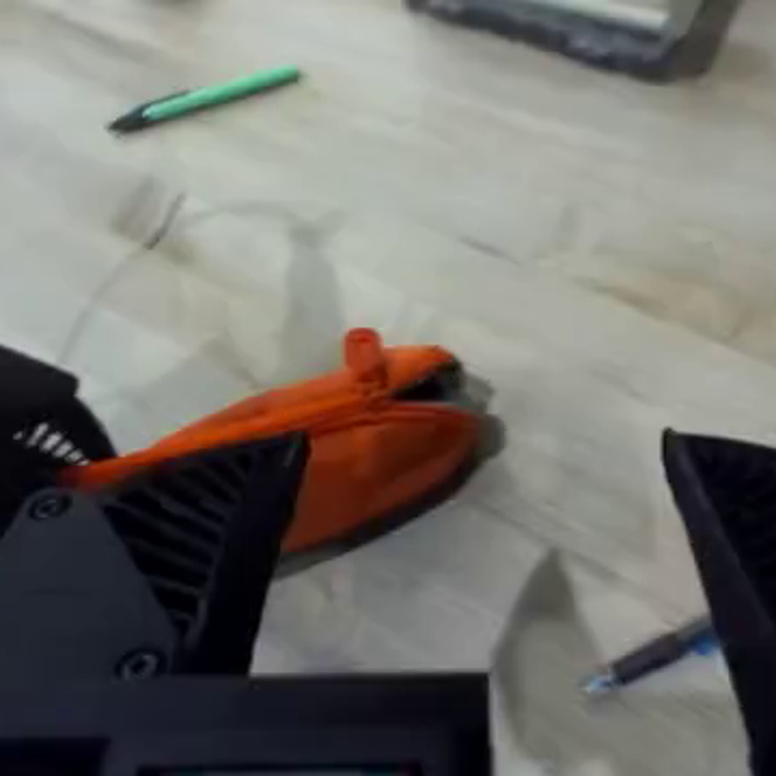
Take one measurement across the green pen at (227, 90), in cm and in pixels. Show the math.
Real span ≈ 14.3 cm
Endpoints: (108, 126), (298, 70)
Apparent span = sqrt((298 - 108)^2 + (126 - 70)^2) = 198 px
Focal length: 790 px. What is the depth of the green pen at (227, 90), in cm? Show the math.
Depth = focal length * real span / apparent span = 790 * 14.3 / 198 = 57.1 cm
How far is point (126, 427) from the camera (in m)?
0.480
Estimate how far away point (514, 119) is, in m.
0.488
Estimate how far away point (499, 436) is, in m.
0.423
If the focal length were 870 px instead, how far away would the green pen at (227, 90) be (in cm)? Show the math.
Depth = focal length * real span / apparent span = 870 * 14.3 / 198 = 62.8 cm
